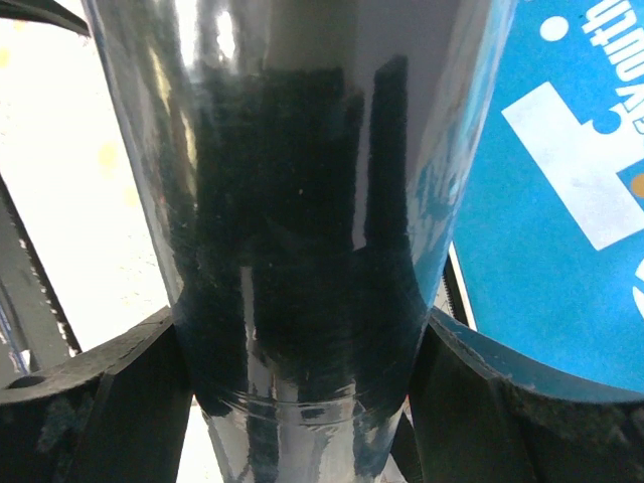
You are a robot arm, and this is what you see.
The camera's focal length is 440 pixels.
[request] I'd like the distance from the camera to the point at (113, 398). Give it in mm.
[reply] 74 millimetres
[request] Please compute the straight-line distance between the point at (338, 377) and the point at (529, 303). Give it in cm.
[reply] 16.2 centimetres
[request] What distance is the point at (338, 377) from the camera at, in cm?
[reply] 8.7 centimetres
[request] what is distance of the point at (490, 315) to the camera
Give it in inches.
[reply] 8.7 inches
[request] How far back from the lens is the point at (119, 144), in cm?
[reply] 34.6 centimetres
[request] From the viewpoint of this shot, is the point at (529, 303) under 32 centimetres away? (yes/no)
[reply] Yes
